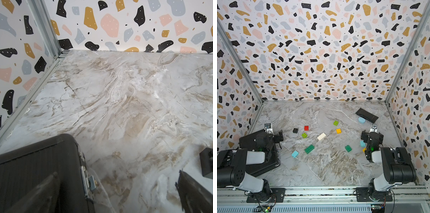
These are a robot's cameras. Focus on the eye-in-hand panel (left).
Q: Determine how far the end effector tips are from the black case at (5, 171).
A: 4 in
